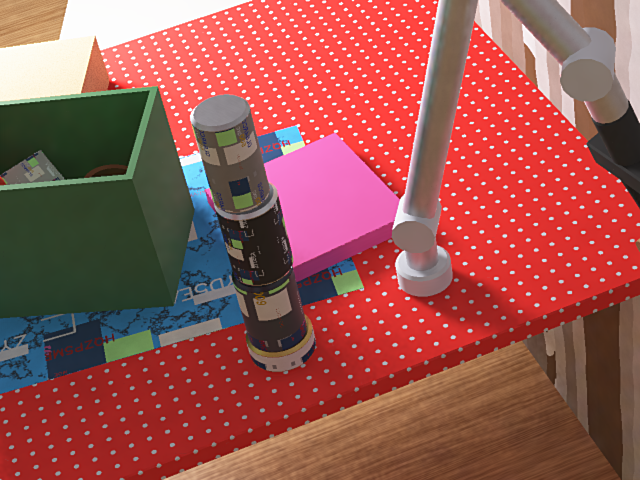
Guess how far the box at pixel (329, 204) is from the lens. approx. 1.81 meters
Which has the lower depth value, point (443, 397) or the can at pixel (257, 242)? the can at pixel (257, 242)
How far from the camera would you say point (70, 167) is? approx. 1.84 meters
From where the camera sits, does point (274, 68) lie nearer than point (319, 219)? Write 1 for yes and 0 for no. 0
How far into the scene is point (129, 229), counting from the camera? approx. 1.65 meters
Compute the norm of the vector from the box at pixel (329, 204) to the can at pixel (257, 242). approx. 0.34 meters
Please compute the straight-line distance between point (443, 397) and point (274, 68). approx. 0.73 meters
